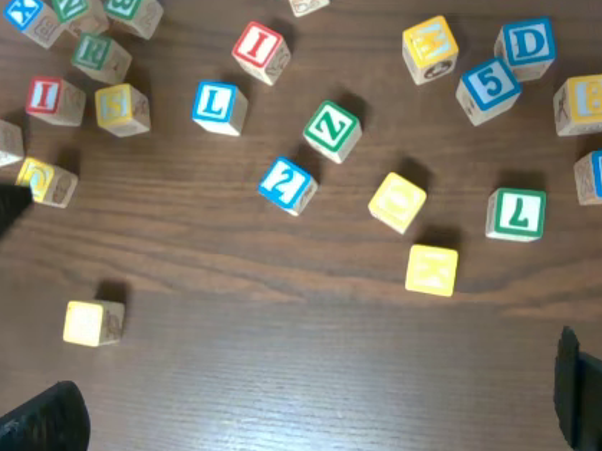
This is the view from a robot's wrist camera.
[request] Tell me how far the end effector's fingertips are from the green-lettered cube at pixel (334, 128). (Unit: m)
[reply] Looks like 0.259 m.
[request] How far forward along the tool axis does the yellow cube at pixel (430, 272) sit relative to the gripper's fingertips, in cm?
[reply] Still 19.8 cm.
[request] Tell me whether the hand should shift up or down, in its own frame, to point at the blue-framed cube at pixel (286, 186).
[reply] Move the gripper down.
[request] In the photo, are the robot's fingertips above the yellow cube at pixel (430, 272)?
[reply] No.
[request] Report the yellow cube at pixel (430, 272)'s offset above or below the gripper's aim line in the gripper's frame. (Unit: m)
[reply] Move 0.079 m down.
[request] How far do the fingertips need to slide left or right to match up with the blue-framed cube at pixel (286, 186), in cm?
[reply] 1.5 cm left, approximately.
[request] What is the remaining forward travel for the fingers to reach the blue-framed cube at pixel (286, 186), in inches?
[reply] 9.5 in forward.
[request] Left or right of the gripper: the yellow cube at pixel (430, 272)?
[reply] Looks like right.
